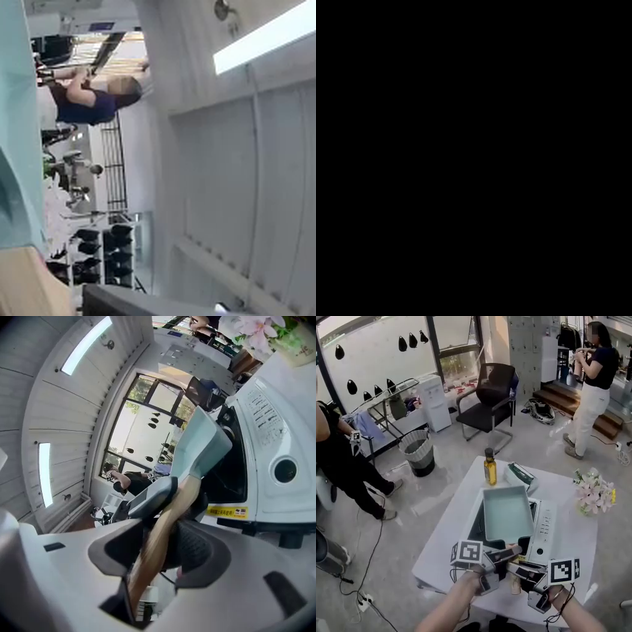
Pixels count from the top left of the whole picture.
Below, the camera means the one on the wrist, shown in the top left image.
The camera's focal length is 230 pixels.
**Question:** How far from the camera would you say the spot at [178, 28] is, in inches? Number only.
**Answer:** 133.4

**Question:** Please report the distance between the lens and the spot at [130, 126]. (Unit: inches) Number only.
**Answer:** 182.9

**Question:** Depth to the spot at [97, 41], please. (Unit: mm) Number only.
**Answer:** 4314

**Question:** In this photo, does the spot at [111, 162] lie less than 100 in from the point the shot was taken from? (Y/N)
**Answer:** N

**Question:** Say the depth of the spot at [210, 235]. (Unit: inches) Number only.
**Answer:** 131.7

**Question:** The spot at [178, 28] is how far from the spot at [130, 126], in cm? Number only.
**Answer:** 199.0

